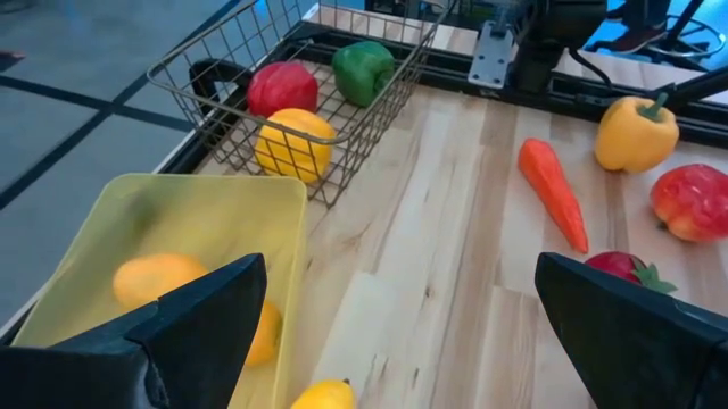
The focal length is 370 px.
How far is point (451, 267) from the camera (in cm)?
36.8
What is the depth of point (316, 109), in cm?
50.8
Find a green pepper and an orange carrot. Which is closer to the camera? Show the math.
Green pepper: at (362, 63), depth ~ 46.6 cm
Orange carrot: at (539, 165), depth ~ 41.5 cm
Comparison: 41.5 < 46.6
Closer to the camera: orange carrot
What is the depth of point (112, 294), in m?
0.337
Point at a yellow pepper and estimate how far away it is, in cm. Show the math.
Position in the image: (638, 135)
Edges: (632, 97), (639, 172)
Size in the image = sqrt((639 - 632)**2 + (172 - 97)**2) = 75 px
Physical size ~ 8.6 cm
Depth = focal length * physical size / size in the image = 370 * 8.6 / 75 = 42.4 cm
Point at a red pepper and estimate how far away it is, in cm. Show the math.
Position in the image: (284, 86)
Edges: (247, 92), (316, 84)
Size in the image = sqrt((316 - 247)**2 + (92 - 84)**2) = 69 px
Physical size ~ 8.4 cm
Depth = focal length * physical size / size in the image = 370 * 8.4 / 69 = 45.0 cm
